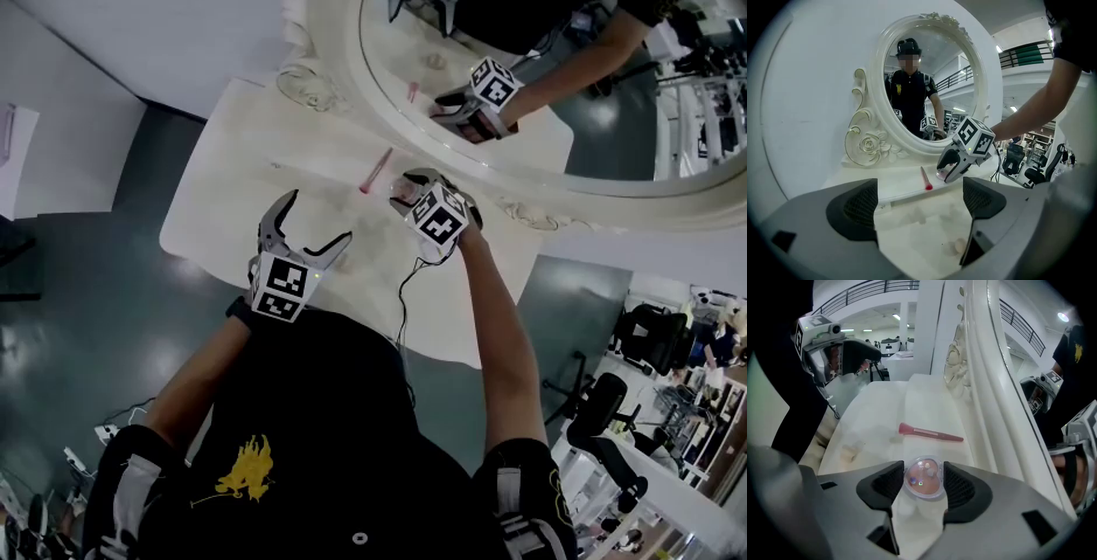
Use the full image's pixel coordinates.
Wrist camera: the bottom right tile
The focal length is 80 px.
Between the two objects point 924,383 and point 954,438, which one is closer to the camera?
point 954,438

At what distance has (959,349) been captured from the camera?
0.499 feet

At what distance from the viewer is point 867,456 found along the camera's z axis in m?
0.191

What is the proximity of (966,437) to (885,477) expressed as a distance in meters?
0.146

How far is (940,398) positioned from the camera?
0.741ft

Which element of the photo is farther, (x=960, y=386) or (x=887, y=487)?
(x=960, y=386)

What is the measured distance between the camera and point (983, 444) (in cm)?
9.2

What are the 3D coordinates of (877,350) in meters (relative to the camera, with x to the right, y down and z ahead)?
(-0.100, -0.151, 0.131)

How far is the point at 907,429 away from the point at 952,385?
0.589 feet

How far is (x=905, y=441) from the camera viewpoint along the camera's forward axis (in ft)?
0.439

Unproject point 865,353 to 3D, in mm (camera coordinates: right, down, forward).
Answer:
(-133, -154, 133)

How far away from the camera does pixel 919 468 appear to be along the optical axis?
10.7cm

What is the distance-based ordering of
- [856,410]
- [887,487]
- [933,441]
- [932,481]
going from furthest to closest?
1. [856,410]
2. [933,441]
3. [932,481]
4. [887,487]

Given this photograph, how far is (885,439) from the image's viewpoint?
229 mm

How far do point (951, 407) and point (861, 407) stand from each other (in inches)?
14.00

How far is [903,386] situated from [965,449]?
426 millimetres

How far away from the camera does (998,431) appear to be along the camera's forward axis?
0.065m

